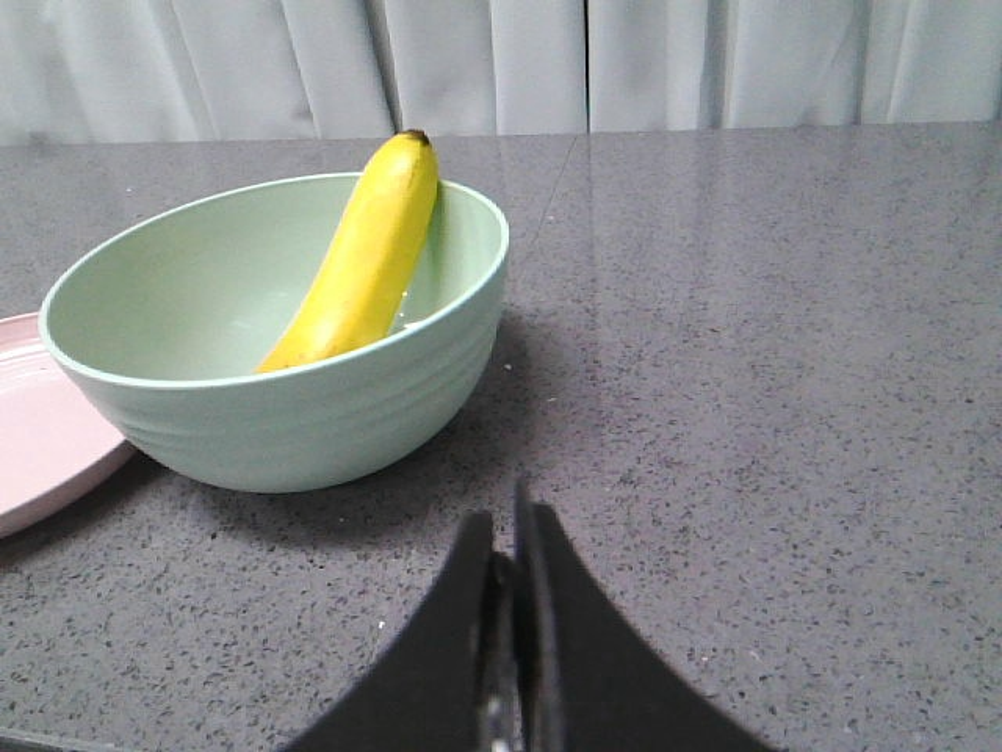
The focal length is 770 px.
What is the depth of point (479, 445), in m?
0.37
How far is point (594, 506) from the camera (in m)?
0.33
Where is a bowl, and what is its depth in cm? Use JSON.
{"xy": [162, 321], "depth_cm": 38.8}
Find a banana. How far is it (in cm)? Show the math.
Position in the image: (353, 298)
Opposite edges: (329, 246), (406, 288)
Size in pixels = √((406 - 329)² + (288 - 246)²) = 88 px
True size ≈ 4.2 cm
Depth = focal length × true size / size in pixels = 770 × 4.2 / 88 = 36.8 cm
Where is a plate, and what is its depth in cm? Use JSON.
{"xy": [60, 447], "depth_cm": 39.5}
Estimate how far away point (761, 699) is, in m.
0.25
